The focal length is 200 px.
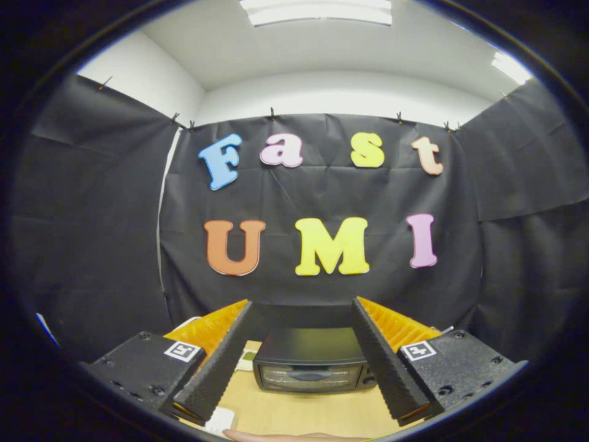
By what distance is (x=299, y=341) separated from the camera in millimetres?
477

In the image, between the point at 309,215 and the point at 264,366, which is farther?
the point at 309,215

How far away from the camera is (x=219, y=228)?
953 mm

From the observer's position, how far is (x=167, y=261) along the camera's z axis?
0.889 meters

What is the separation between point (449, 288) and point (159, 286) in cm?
160.8

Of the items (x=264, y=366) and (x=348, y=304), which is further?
(x=348, y=304)

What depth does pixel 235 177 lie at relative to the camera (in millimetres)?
1008

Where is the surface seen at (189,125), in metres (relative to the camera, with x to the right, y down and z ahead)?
(-0.848, -0.871, 1.232)

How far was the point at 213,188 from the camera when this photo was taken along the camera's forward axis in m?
0.996

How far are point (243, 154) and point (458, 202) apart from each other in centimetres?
131.0

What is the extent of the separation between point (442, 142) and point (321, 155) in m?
0.892

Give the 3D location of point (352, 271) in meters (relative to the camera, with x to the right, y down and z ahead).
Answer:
(0.272, 0.272, 0.880)

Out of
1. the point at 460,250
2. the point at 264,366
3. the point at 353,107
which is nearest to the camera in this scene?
the point at 264,366

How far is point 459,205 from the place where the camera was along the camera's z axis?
0.861m

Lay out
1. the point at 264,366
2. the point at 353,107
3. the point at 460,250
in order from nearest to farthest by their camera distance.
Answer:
the point at 264,366 < the point at 460,250 < the point at 353,107

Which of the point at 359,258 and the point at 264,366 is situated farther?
the point at 359,258

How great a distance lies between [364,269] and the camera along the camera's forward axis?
878 mm

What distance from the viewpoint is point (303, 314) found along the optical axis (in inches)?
33.08

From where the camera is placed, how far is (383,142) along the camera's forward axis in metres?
1.011

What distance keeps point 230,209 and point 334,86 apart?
131.0cm

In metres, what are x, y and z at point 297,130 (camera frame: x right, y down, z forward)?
(0.010, -0.615, 1.058)

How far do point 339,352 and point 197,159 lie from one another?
1.277 meters

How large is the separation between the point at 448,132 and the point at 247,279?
1.733m
